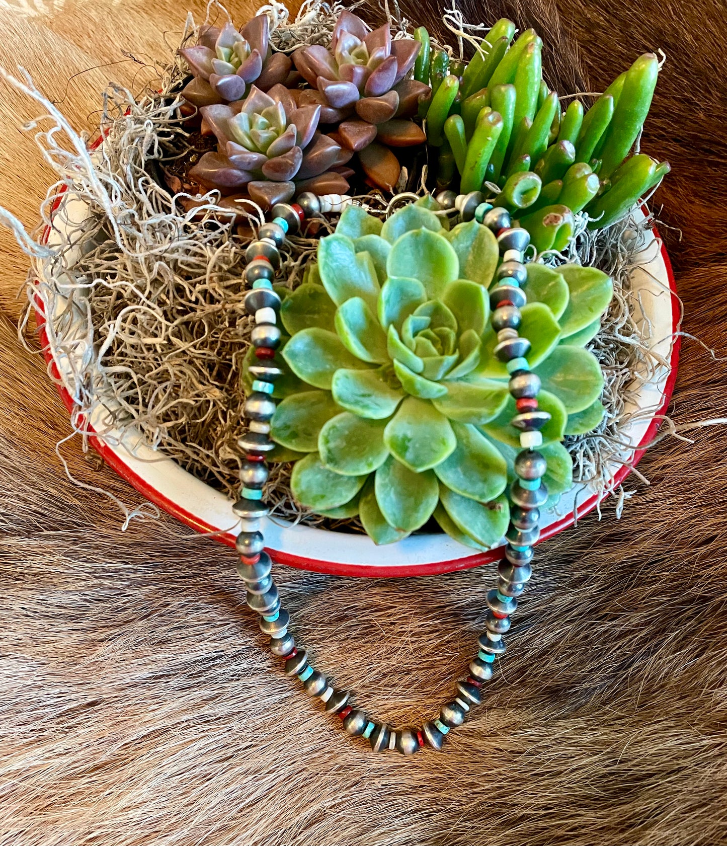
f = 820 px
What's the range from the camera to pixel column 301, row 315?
Seen from the camera, pixel column 301, row 315 lies at a depth of 26.3 centimetres.

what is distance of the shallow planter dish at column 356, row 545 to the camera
The distance between the lens and the shallow planter dish at column 356, row 545 is 27.0 centimetres.

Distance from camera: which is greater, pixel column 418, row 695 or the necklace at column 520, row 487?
Of pixel column 418, row 695 and the necklace at column 520, row 487, the one farther from the camera is pixel column 418, row 695.

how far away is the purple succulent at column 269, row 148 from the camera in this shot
The purple succulent at column 269, row 148 is at a depth of 27.4 centimetres.

